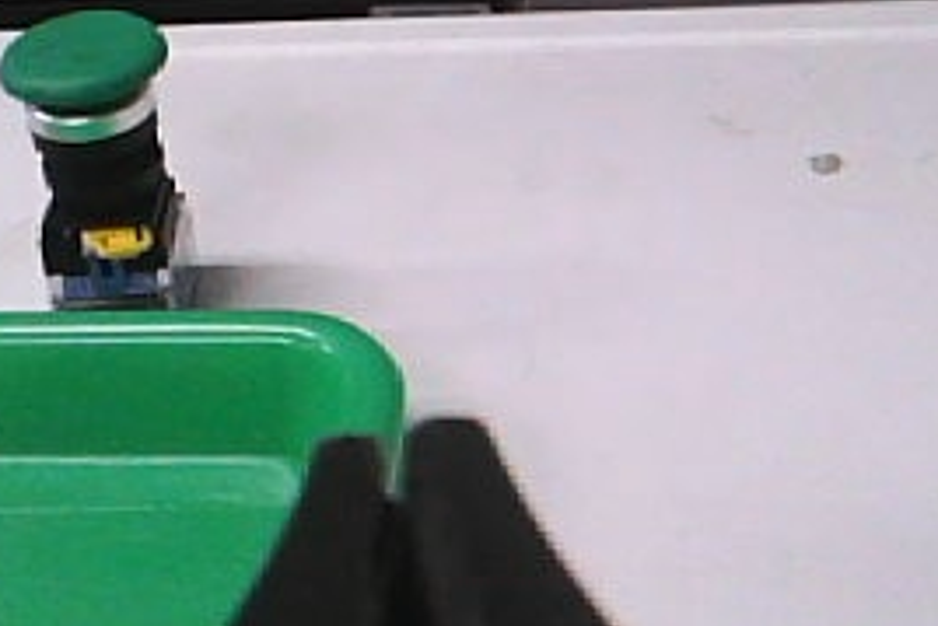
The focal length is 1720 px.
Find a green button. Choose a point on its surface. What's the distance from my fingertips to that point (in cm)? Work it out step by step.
Where the fingertips would meet: at (428, 561), depth ≈ 11.7 cm
Green button: at (82, 61), depth ≈ 38.7 cm
Ahead = object depth - fingertip depth = 38.7 - 11.7 = 27.0 cm
Right of the fingertips ≈ -7.1 cm
Down from the fingertips ≈ -3.8 cm
Distance = √(ahead² + right² + down²) = √(27.0² + (-7.1)² + (-3.8)²) = 28.2 cm
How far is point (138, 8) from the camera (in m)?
0.584
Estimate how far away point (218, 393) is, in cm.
38.0
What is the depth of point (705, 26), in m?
0.535
